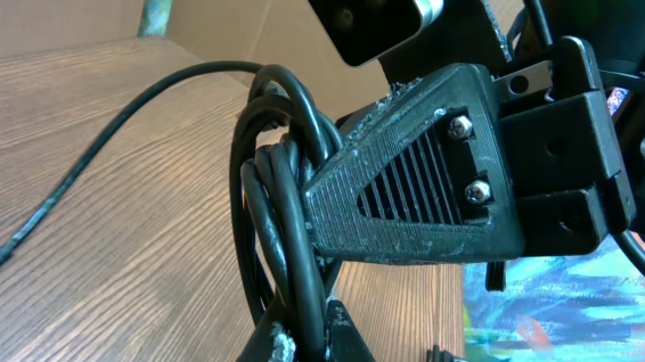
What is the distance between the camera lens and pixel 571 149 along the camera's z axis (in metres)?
0.118

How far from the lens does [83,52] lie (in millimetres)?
646

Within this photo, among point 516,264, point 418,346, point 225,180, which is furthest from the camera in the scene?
point 516,264

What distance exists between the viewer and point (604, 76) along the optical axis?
0.551 ft

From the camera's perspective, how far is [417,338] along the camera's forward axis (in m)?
0.496

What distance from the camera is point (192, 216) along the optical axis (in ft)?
1.571

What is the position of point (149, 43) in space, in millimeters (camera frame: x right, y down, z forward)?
(-369, -293, 783)

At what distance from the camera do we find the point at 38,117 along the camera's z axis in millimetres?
486

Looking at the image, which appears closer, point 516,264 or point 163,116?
point 163,116

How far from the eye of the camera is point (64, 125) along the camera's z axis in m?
0.498

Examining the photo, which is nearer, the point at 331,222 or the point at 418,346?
the point at 331,222

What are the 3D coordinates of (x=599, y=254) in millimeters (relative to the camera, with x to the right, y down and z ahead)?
(581, 154, 778)

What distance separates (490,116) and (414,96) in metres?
0.030

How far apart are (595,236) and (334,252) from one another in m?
0.083

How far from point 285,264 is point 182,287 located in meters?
0.361

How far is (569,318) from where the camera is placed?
2.838ft

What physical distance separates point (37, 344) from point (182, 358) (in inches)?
4.69

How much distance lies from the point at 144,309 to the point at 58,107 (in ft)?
1.123

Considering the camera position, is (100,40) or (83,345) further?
(100,40)

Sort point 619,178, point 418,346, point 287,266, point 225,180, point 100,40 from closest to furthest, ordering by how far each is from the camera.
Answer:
point 287,266, point 619,178, point 418,346, point 225,180, point 100,40

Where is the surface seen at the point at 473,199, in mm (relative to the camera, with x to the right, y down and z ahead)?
(48, 6, 118)

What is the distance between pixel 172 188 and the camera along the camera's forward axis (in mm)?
502

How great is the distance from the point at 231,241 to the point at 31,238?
0.211 m
